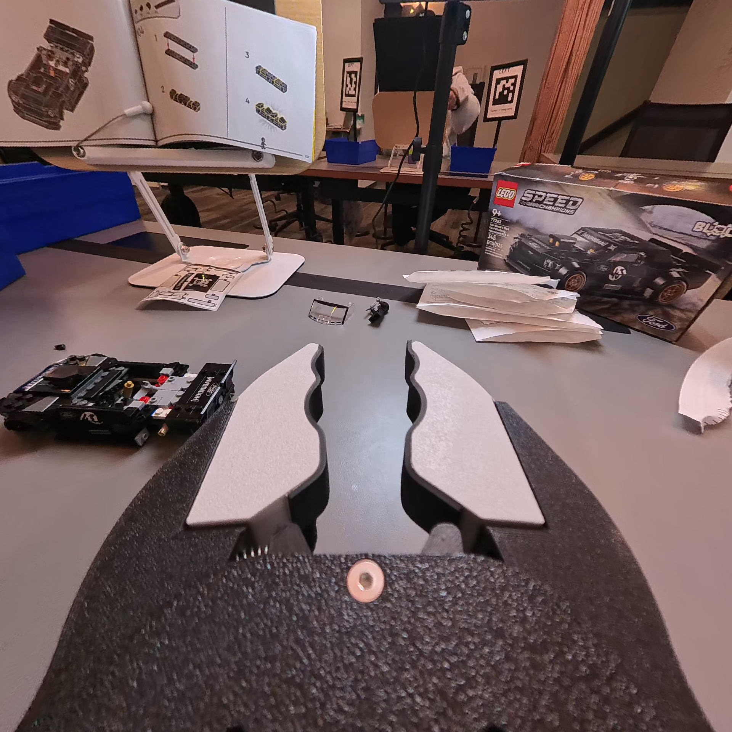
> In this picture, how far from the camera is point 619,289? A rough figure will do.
I'd say 36 cm.
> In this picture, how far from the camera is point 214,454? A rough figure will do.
Approximately 8 cm.
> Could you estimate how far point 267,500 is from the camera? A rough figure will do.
I'd estimate 7 cm.
